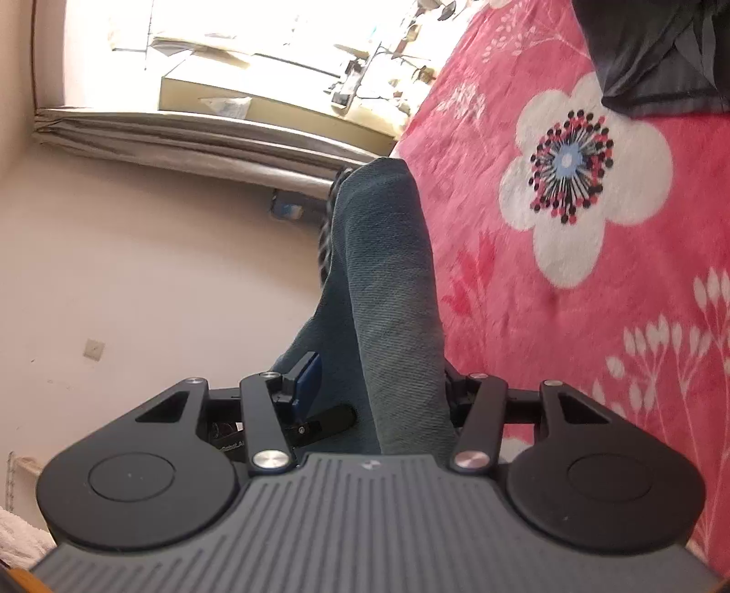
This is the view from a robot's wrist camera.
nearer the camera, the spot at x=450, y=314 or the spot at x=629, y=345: the spot at x=629, y=345
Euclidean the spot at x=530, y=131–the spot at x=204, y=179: 187.0 cm
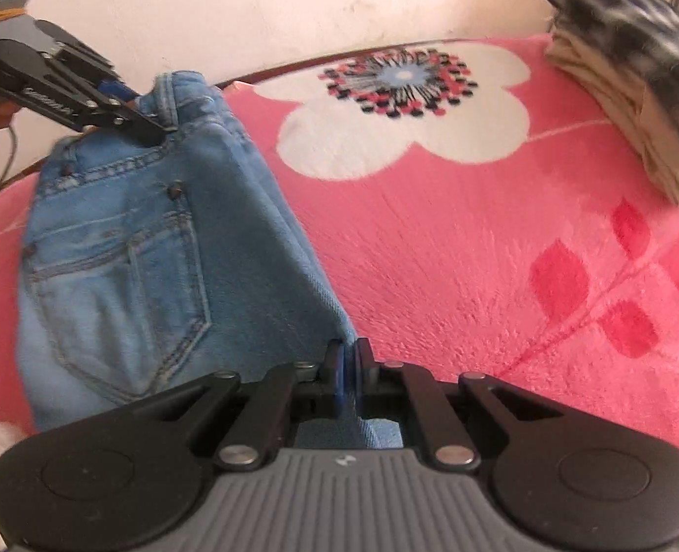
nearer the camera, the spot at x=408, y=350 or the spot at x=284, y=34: the spot at x=408, y=350
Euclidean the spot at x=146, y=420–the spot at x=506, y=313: 18.1 cm
